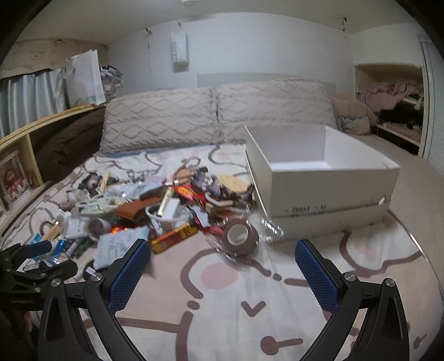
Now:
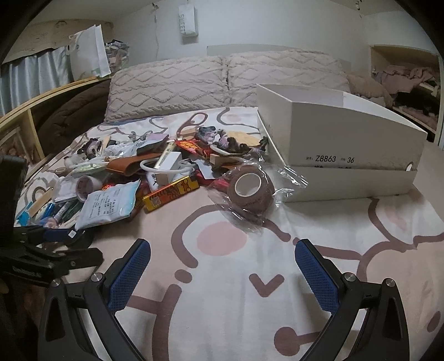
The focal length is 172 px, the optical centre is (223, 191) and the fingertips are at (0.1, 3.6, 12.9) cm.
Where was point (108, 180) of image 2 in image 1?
[116, 223]
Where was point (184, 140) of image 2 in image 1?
[181, 185]
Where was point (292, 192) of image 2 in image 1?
[272, 240]
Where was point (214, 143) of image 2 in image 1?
[208, 189]
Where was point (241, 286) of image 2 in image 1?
[236, 310]
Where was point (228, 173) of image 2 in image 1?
[221, 223]
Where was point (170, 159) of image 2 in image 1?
[171, 207]
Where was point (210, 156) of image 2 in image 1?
[205, 205]
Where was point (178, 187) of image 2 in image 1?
[181, 233]
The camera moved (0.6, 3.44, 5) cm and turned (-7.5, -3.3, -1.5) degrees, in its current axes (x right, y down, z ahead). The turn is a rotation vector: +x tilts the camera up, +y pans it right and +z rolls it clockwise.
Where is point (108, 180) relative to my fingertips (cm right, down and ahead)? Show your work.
Match in image 1: (116, 223)
Lens distortion: too large to triangulate
Depth by eye ~ 22.6 cm
Right of the camera ~ -18.1 cm
Down from the camera ~ -1.7 cm
Offset = (right, down, depth) - fingertips = (-18.1, -1.7, 22.6) - (0.1, 3.6, 12.9) = (-18.2, -5.3, 9.7) cm
Would closing now pinch that exact spot? no
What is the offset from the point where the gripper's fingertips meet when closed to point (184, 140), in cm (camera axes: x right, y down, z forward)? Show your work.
Match in image 1: (181, 185)
Lens distortion: too large to triangulate
Depth by eye ~ 31.3 cm
Right of the camera ~ -7.4 cm
Down from the camera ~ -9.8 cm
Offset = (right, down, depth) - fingertips = (-7.4, -9.8, 31.3) - (0.1, 3.6, 12.9) = (-7.5, -13.4, 18.4) cm
Would closing now pinch that exact spot? no
